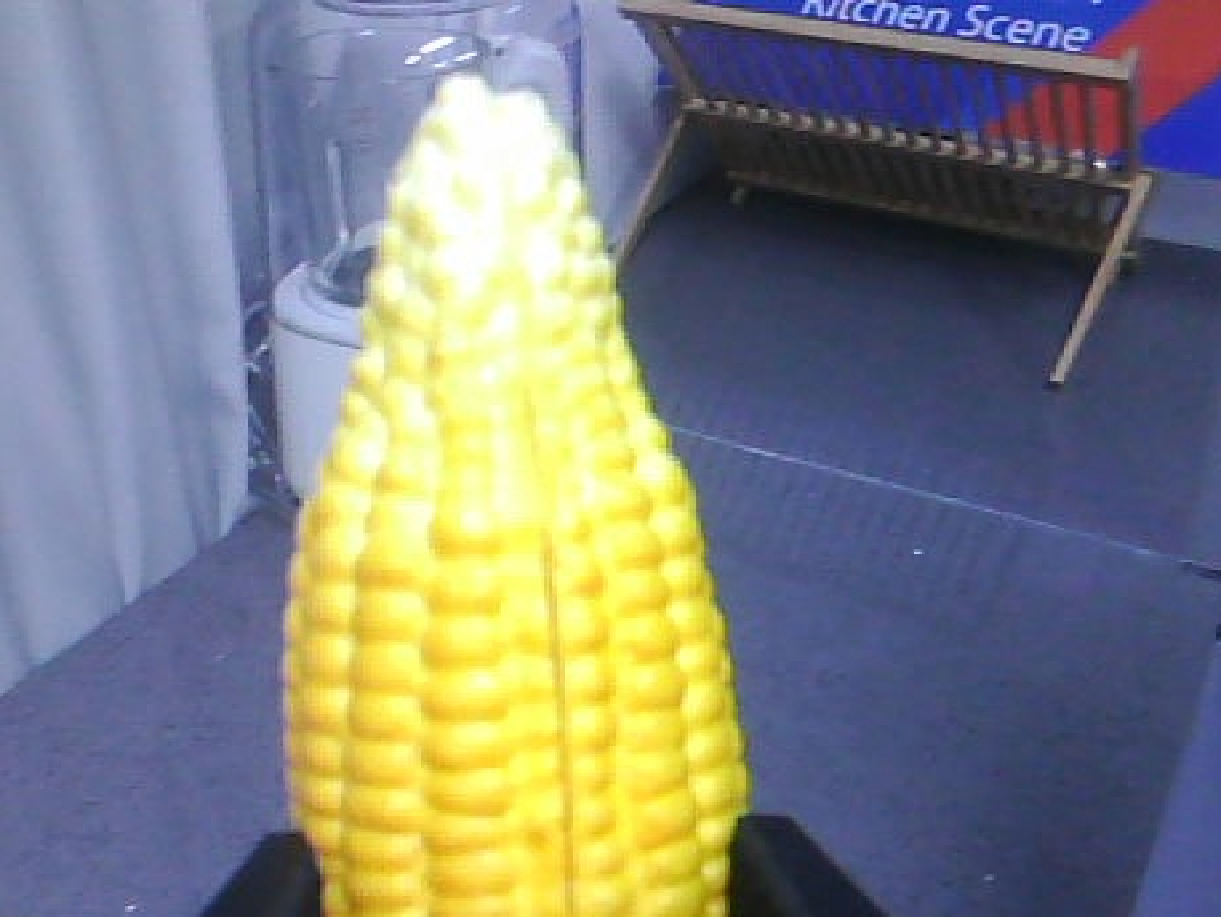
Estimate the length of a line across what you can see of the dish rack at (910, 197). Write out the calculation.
Real size ~ 44.2 cm
Opposite edges: (658, 166), (1137, 225)
Apparent size = sqrt((1137 - 658)**2 + (225 - 166)**2) = 483 px
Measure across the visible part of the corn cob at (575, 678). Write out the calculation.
Real size ~ 4.0 cm
Opposite edges: (285, 681), (733, 677)
Apparent size = sqrt((733 - 285)**2 + (681 - 677)**2) = 448 px
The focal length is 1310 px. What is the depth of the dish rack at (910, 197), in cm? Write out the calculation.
Depth = focal length * real size / apparent size = 1310 * 44.2 / 483 = 119.9 cm
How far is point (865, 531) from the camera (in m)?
0.945
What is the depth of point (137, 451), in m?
0.810
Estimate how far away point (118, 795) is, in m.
0.698
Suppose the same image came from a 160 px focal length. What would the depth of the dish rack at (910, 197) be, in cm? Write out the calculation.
Depth = focal length * real size / apparent size = 160 * 44.2 / 483 = 14.6 cm
